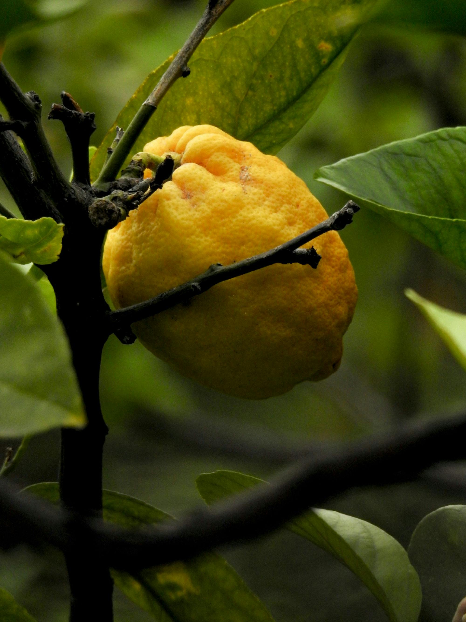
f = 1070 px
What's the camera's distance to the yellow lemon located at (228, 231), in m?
The depth is 0.340 m.

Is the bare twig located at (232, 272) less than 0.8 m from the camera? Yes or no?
yes

